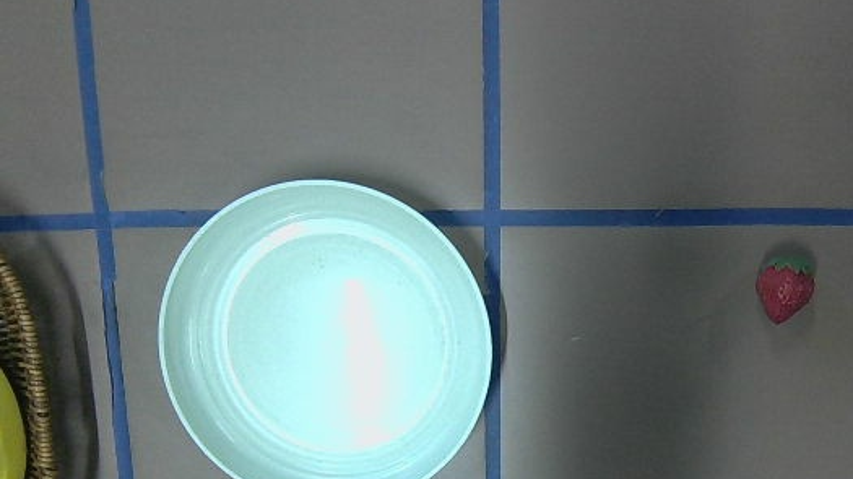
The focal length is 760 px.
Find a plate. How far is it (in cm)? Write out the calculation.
Position in the image: (327, 333)
Edges: (160, 343), (489, 343)
Span in the image = 489 - 160 = 329 px
True span ≈ 19.6 cm
Depth = focal length × true span / span in the image = 760 × 19.6 / 329 = 45.3 cm
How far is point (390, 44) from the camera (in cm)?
43.9
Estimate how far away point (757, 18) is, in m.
0.431
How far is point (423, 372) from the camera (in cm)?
46.7
